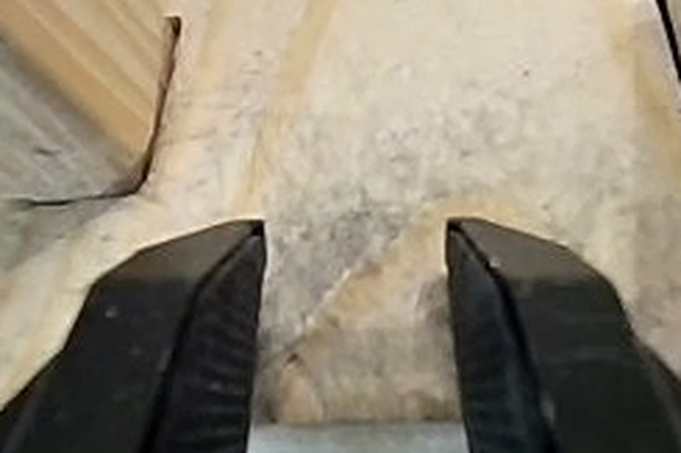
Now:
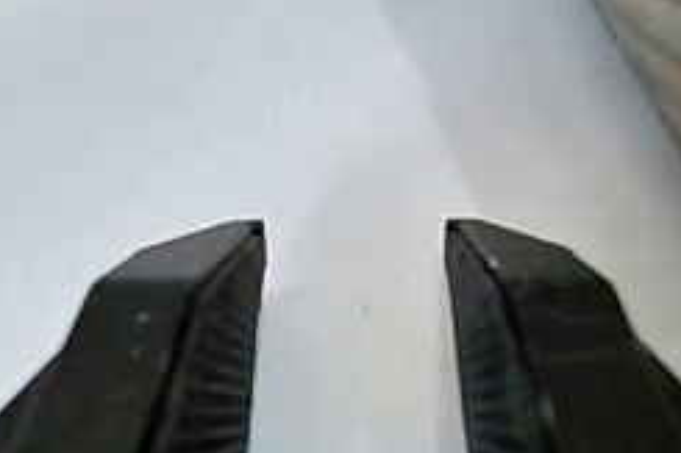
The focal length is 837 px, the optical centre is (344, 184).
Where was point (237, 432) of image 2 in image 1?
on the gripper
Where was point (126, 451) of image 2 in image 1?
on the gripper
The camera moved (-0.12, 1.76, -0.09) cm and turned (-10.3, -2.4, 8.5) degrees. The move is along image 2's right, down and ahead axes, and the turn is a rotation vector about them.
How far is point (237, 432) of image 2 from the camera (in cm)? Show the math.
Match in image 1: it moves with the camera, so can't triangulate
Depth by eye ~ 8.5 cm
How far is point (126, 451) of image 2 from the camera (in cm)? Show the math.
Match in image 1: it moves with the camera, so can't triangulate
Depth by eye ~ 6.0 cm
